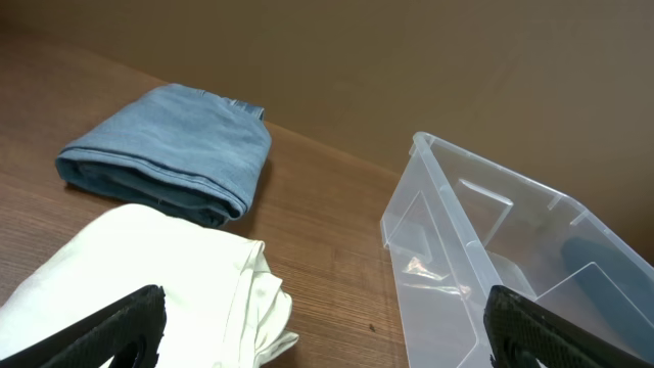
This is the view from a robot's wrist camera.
[INFO] the cream folded cloth seen at (134, 276) lateral offset from the fingertips (cm): 11.3 left
[INFO] remaining end effector advance to the cream folded cloth seen at (134, 276) (cm): 7.8
